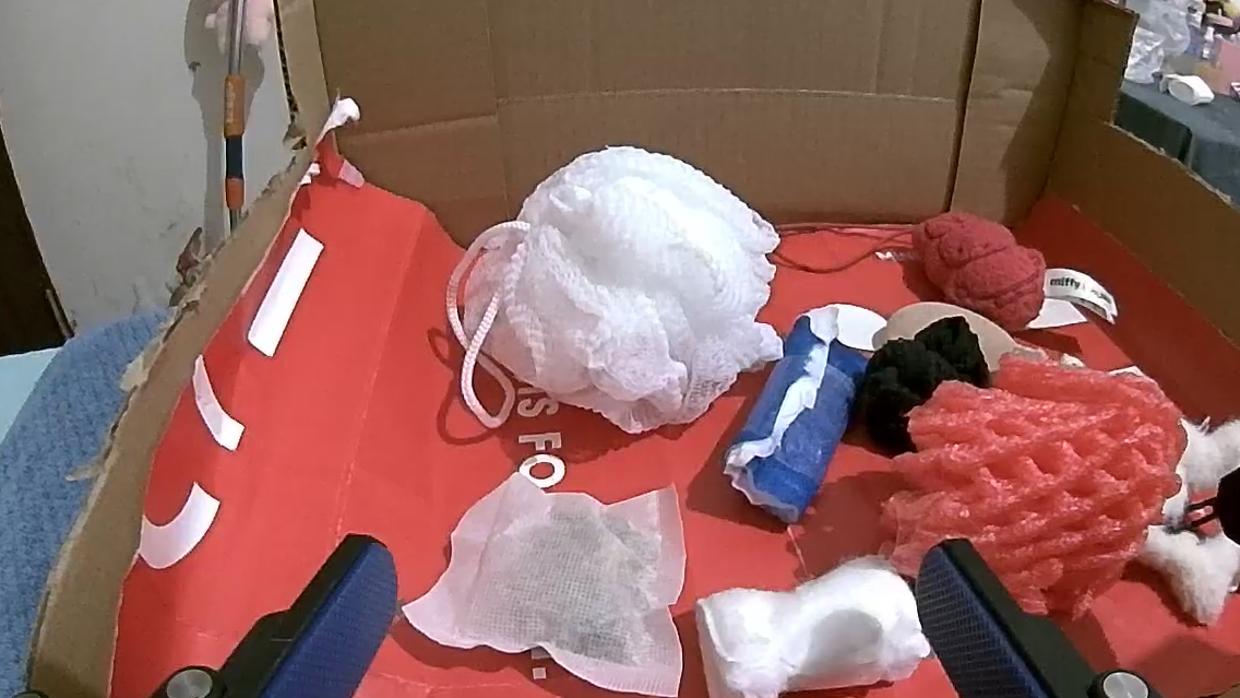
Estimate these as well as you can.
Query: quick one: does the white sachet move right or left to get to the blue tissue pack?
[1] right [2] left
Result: [1] right
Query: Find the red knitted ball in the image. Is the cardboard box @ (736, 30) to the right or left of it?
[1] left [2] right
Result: [1] left
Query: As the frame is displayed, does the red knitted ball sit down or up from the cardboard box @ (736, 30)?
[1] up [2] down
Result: [2] down
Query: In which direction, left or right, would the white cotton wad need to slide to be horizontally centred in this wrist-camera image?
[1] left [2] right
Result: [1] left
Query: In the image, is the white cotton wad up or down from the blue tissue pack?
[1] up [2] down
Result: [2] down
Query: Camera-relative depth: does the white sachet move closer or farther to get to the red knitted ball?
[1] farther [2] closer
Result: [1] farther
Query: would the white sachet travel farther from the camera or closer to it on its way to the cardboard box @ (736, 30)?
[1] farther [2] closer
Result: [1] farther
